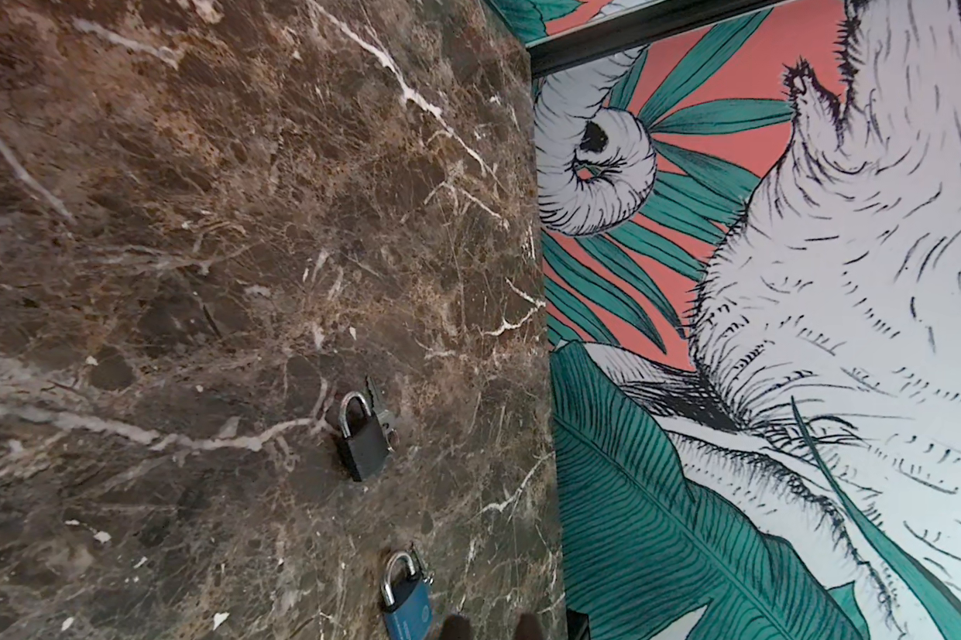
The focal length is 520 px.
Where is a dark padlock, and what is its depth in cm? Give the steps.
Location: (362, 433)
Opposite edges: (345, 395), (374, 475)
Apparent span = √((374 - 345)² + (475 - 395)²) = 85 px
Physical span ≈ 5.1 cm
Depth = focal length · physical span / apparent span = 520 · 5.1 / 85 = 31.2 cm
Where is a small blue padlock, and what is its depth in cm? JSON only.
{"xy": [403, 595], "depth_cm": 35.8}
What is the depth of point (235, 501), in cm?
25.8
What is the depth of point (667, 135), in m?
0.663
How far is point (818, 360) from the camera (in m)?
0.594
